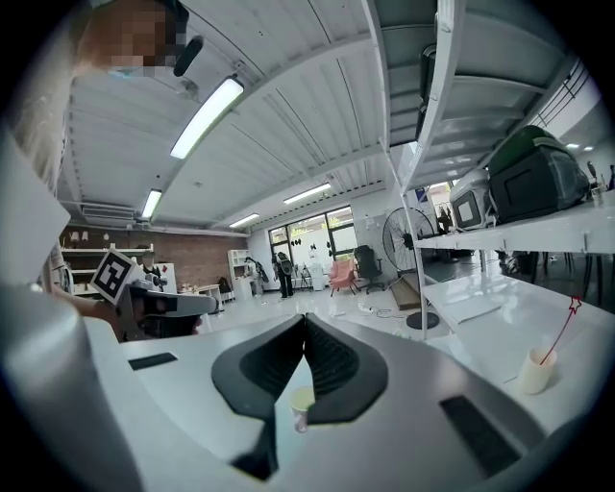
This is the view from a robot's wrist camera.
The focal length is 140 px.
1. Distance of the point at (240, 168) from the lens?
2.34 metres.
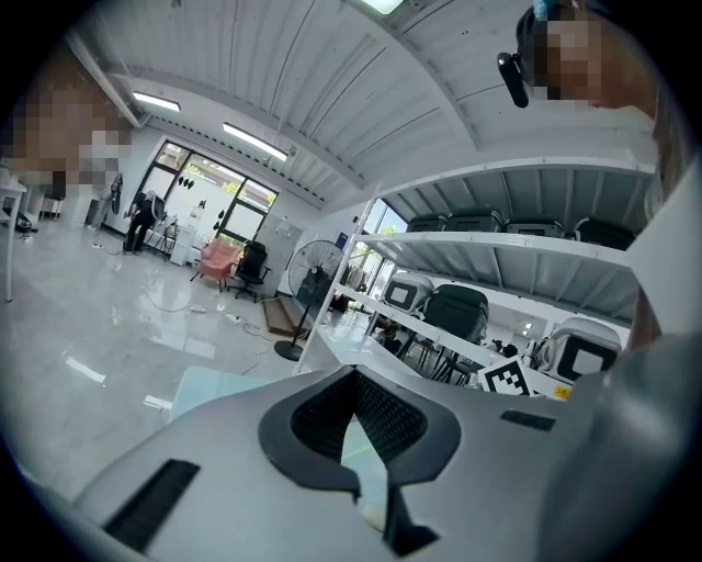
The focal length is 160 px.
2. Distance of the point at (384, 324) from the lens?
3.29 metres.
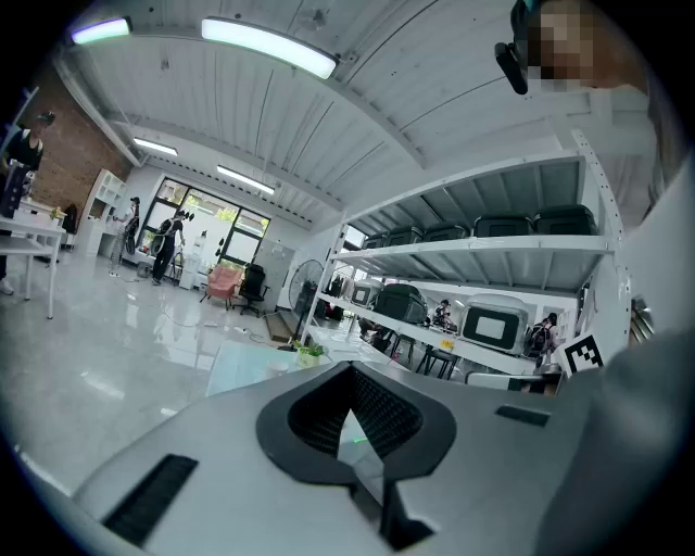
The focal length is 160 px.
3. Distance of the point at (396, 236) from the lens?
1.12 metres.
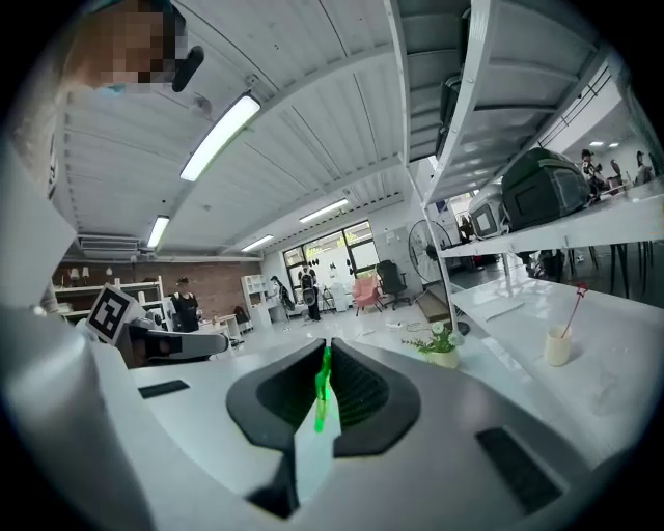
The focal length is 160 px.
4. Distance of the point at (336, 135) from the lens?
1.78 metres.
